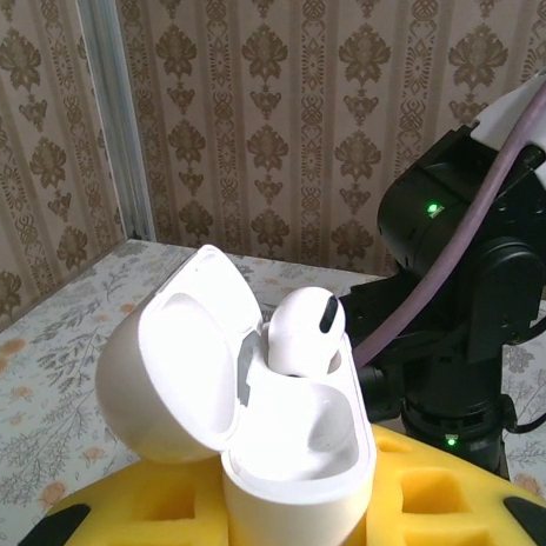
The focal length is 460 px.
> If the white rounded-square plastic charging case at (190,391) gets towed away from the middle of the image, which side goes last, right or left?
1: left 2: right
2
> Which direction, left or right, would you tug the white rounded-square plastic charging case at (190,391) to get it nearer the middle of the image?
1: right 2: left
1
